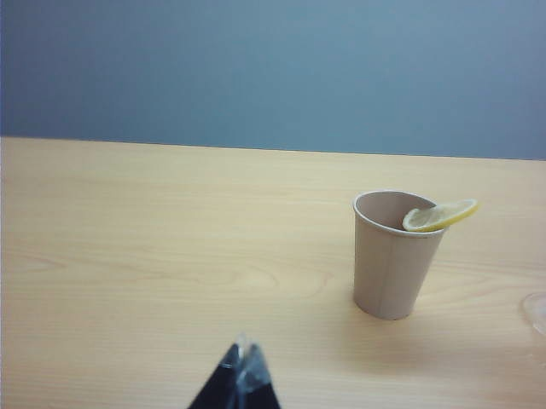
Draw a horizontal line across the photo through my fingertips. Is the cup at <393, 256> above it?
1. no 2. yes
2. yes
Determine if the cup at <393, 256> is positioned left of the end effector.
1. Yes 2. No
2. No
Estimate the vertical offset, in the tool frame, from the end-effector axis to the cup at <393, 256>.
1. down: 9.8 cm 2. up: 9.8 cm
1. down: 9.8 cm
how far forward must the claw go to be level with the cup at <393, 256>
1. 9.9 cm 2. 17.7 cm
2. 17.7 cm
